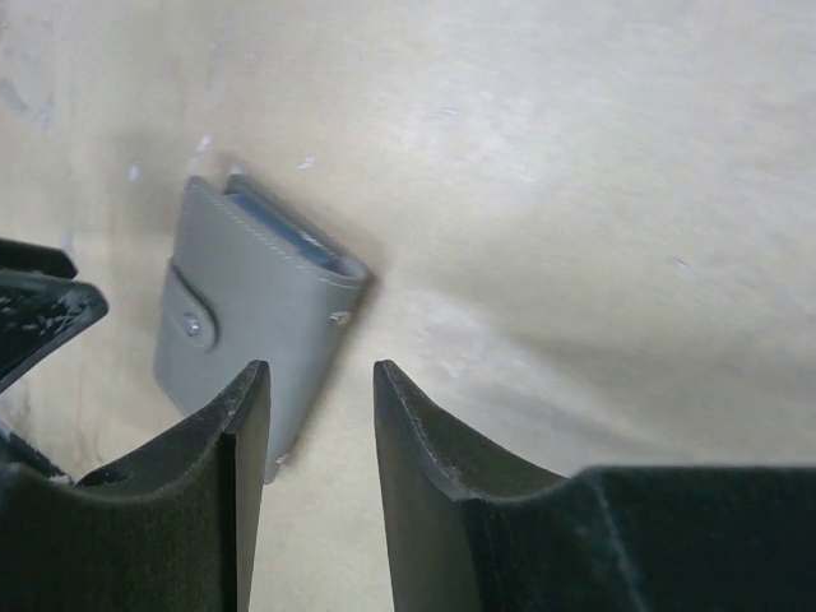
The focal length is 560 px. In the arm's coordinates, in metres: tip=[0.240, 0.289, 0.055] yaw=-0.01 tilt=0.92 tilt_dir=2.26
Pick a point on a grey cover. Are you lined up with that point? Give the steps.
Grey cover: at (258, 305)
Where the gripper would land if lowered straight down: (408, 336)
Gap right in the image ≈ -0.050 m
Gap up in the image ≈ 0.007 m
Image right, in the arm's axes = (cos(yaw), sin(yaw)) = (cos(-0.01), sin(-0.01)) = (1.000, -0.010)
Image up, in the arm's axes = (-sin(yaw), cos(yaw)) = (0.010, 1.000)
Move = gap right · image right + gap up · image up = -0.050 · (1.000, -0.010) + 0.007 · (0.010, 1.000) = (-0.050, 0.007) m
Goal = tip + move = (0.240, 0.289) + (-0.050, 0.007) = (0.190, 0.296) m
Length of the move = √((-0.050)² + 0.007²) = 0.050 m
Lined up (within 0.02 m)? 0.050 ≥ 0.02, so no
